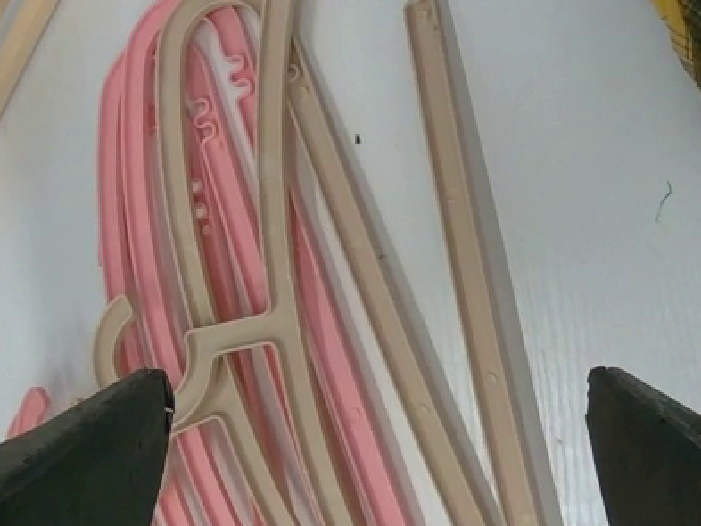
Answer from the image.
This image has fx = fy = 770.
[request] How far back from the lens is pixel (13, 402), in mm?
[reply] 521 mm, roughly.
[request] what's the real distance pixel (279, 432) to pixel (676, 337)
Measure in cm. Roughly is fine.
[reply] Looks like 20 cm.
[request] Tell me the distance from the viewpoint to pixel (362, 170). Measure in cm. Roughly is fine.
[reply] Maybe 39 cm.
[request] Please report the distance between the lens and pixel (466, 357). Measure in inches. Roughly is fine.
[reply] About 14 in.
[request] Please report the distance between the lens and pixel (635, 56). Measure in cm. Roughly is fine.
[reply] Maybe 32 cm.
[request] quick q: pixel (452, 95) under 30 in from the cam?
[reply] yes
